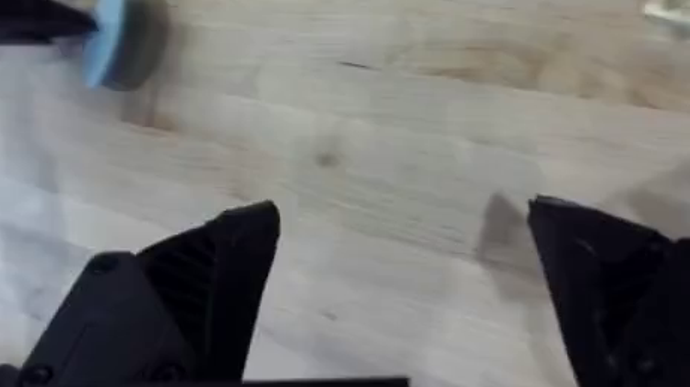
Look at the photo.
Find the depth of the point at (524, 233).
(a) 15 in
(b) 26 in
a
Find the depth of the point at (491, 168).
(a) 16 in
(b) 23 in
a
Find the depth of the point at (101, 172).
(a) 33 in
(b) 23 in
b
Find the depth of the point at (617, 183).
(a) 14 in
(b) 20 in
a
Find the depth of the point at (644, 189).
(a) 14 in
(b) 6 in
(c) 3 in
a
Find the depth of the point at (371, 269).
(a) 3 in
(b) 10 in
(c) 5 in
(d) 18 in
d
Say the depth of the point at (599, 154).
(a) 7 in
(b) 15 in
b
